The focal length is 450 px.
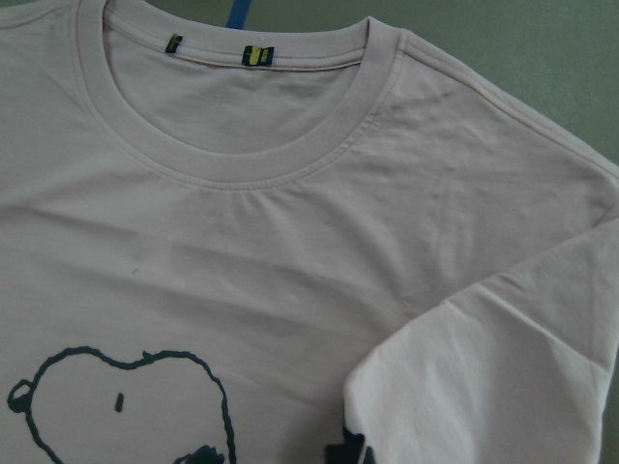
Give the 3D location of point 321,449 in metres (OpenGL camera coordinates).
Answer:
(0.005, -0.100, -0.205)

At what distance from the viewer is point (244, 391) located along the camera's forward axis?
214 millimetres

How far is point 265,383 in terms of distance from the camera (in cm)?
21.3

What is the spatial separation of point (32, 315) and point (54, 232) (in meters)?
0.045

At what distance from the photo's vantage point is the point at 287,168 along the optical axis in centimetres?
23.6

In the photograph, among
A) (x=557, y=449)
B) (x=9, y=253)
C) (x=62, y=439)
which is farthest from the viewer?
(x=9, y=253)

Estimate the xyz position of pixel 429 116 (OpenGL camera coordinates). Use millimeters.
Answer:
(62, 60, -234)

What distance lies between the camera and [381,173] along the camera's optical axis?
9.06 inches

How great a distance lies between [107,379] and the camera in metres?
0.221

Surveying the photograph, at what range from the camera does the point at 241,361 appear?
0.217 m

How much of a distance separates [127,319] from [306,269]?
94mm

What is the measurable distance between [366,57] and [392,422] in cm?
18.2

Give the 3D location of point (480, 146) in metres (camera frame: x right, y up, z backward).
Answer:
(0.086, 0.043, -0.228)

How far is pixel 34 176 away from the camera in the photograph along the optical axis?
249 mm

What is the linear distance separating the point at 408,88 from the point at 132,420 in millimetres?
218

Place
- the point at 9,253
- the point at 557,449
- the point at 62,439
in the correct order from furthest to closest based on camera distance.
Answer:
the point at 9,253 → the point at 62,439 → the point at 557,449

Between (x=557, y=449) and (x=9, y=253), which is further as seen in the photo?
(x=9, y=253)

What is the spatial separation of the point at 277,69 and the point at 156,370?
171 millimetres

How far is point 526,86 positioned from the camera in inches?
9.20

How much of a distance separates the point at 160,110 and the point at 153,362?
13.6 centimetres

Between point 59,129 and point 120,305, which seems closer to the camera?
point 120,305

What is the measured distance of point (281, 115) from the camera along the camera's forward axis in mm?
243

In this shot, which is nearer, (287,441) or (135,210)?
(287,441)
